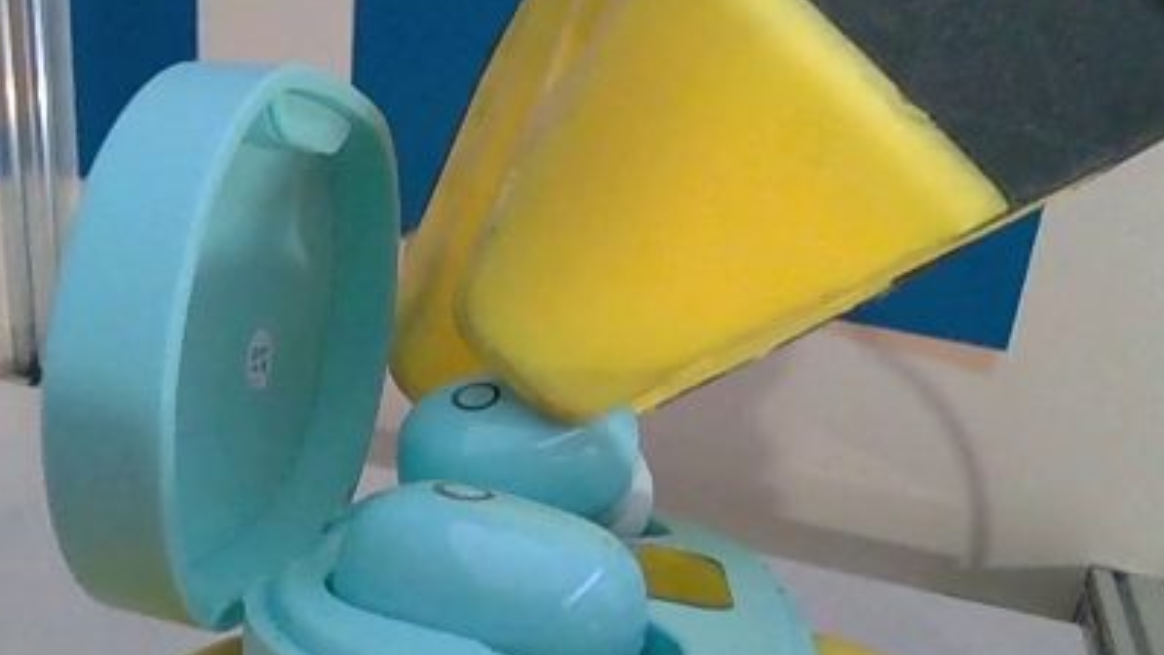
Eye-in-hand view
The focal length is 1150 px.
Is it wrong to say the teal earbud at pixel column 504, row 571 isn't to the left of the lid? Answer: No.
Reading the image line by line, starting at the top like a page of text, which of the lid or the teal earbud at pixel column 504, row 571 comes later? Answer: The teal earbud.
If the box drawn around the teal earbud at pixel column 504, row 571 is expanded until it covers the lid too, which vertical edge of the box stays where it was, the right or left one? Answer: Right.
If this picture were rotated 90 degrees counterclockwise, which of the teal earbud at pixel column 504, row 571 or the lid would be further left? Answer: The lid.
